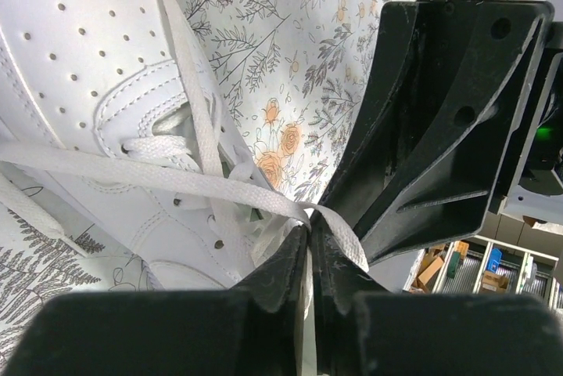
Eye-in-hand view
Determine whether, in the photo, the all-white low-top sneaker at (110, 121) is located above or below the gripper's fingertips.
above

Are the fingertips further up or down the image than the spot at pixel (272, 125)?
down

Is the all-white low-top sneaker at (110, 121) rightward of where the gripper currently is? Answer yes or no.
no

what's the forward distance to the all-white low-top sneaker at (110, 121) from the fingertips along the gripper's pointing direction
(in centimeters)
1.0 cm

